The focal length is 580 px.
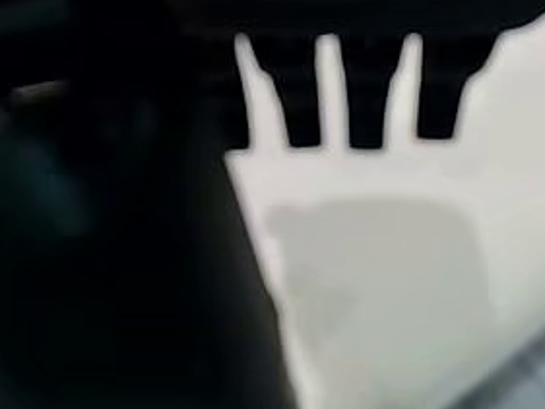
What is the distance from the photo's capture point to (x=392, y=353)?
25.4 cm

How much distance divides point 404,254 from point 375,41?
0.536ft

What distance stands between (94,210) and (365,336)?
0.671 feet

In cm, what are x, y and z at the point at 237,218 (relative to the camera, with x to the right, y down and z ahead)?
(-0.4, 0.2, 8.1)

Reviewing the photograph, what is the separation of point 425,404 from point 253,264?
21.7 centimetres

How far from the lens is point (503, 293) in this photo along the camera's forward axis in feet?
0.845

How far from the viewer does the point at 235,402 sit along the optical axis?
0.085m

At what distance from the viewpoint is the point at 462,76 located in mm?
120

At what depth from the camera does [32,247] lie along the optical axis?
0.215ft

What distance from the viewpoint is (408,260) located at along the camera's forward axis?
25.3 cm

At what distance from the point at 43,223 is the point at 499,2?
0.179 feet

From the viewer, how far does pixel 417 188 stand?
25.9 cm

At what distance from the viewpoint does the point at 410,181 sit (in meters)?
0.261

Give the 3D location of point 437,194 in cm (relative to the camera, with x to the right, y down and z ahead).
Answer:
(7.5, -0.4, 25.6)

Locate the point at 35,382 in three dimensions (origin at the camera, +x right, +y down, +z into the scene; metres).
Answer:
(-0.027, 0.021, 0.076)

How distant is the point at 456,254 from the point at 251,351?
0.187m

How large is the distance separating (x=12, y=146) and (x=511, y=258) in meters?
0.235

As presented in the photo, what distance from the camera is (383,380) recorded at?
0.256 meters
